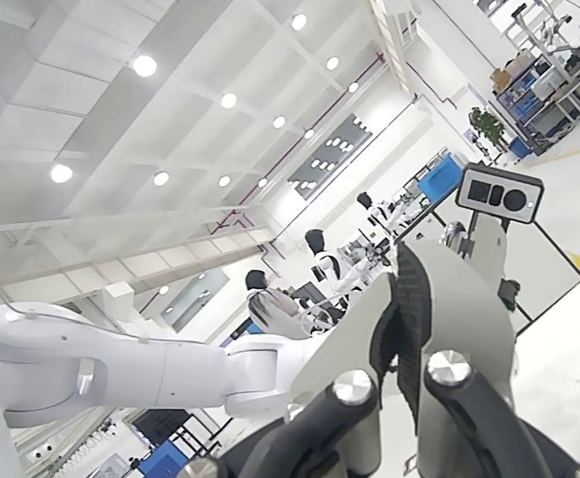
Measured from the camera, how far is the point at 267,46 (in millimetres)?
5095

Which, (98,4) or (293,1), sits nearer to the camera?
(98,4)

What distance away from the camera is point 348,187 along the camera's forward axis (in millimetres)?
6411

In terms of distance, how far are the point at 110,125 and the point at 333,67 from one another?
3385mm

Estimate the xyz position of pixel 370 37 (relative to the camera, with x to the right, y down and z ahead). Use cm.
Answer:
(128.6, -316.0, 648.4)

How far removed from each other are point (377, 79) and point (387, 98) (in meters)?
0.346

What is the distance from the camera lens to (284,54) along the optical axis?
5.382 m

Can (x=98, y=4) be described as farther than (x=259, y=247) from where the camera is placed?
No

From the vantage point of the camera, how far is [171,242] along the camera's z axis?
697.7cm

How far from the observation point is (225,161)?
248.51 inches

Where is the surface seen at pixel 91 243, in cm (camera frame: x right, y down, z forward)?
(-246.0, 5.6, 579.9)

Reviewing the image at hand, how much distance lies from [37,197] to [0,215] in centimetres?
36.6

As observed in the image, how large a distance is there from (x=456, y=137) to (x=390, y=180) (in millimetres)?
1173

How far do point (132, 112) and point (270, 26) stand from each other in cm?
176.7

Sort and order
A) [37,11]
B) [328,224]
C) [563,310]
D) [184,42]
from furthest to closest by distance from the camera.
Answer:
1. [328,224]
2. [184,42]
3. [37,11]
4. [563,310]

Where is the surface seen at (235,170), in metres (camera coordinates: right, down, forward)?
(-0.741, -1.042, 6.603)

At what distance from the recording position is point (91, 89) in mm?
4033

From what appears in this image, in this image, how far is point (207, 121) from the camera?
18.079 feet

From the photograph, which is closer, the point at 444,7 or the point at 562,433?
the point at 562,433

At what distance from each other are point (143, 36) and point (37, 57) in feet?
2.785

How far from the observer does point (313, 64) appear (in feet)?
19.118

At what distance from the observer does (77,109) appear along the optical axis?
160.94 inches

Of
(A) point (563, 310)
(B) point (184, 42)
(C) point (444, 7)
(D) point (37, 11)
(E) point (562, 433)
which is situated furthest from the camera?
(C) point (444, 7)
